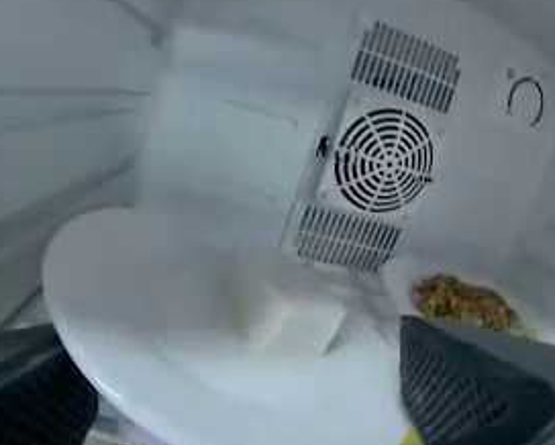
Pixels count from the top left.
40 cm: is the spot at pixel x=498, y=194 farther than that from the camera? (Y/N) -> N
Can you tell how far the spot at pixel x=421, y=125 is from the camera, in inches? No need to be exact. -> 8
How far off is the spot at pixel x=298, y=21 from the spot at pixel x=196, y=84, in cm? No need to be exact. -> 8
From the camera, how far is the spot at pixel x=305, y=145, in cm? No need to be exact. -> 20
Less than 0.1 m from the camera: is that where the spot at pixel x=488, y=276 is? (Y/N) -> N
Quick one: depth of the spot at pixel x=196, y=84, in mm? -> 179
